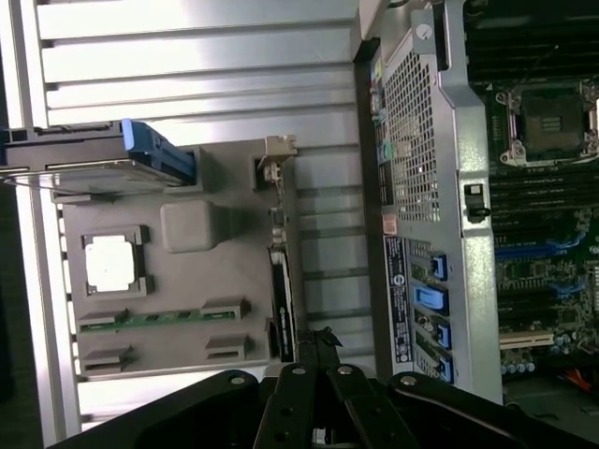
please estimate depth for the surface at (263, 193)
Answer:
35.1 cm
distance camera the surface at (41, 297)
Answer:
34.9 cm
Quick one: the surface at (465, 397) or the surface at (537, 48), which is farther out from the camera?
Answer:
the surface at (537, 48)
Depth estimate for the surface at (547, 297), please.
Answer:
34.4 cm
